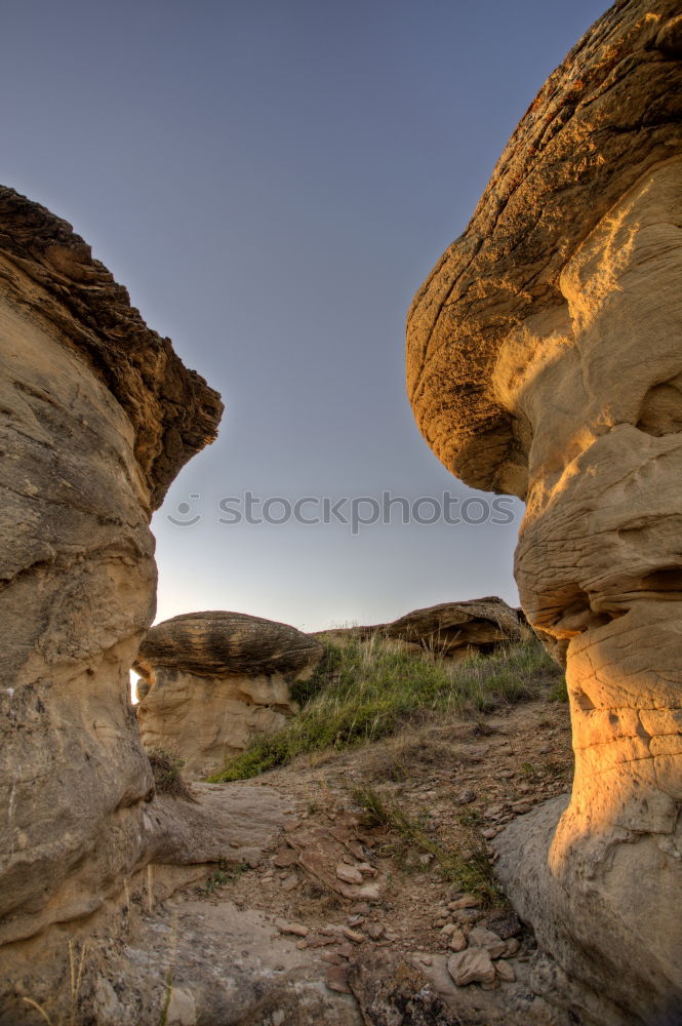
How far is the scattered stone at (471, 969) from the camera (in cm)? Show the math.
Endpoints: (447, 968), (494, 968)
True size ≈ 22.7 cm
Size in pixels = 494 - 447 = 47 px
Focal length ≈ 500 px
Depth = focal length × true size / size in pixels = 500 × 22.7 / 47 = 241.5 cm
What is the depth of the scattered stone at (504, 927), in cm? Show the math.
Endpoints: (487, 927), (522, 927)
True size ≈ 18.6 cm
Size in pixels = 522 - 487 = 35 px
Depth = focal length × true size / size in pixels = 500 × 18.6 / 35 = 265.7 cm
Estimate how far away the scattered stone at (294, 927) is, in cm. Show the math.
Endpoints: (275, 924), (309, 932)
True size ≈ 19.5 cm
Size in pixels = √((309 - 275)² + (932 - 924)²) = 35 px
Depth = focal length × true size / size in pixels = 500 × 19.5 / 35 = 278.6 cm
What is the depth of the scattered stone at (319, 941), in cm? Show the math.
Endpoints: (303, 941), (338, 937)
True size ≈ 18.4 cm
Size in pixels = √((338 - 303)² + (941 - 937)²) = 35 px
Depth = focal length × true size / size in pixels = 500 × 18.4 / 35 = 262.9 cm
